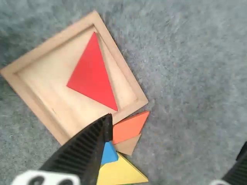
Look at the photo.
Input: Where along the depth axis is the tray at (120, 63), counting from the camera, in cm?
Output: Roughly 21.0 cm.
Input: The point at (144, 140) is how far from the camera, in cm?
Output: 24.7 cm, roughly.
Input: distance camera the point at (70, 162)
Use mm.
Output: 83 mm or so.
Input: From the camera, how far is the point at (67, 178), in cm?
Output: I'd say 7.1 cm.
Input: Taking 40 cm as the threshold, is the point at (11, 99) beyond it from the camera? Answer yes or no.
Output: No
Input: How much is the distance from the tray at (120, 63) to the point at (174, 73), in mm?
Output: Roughly 78 mm.
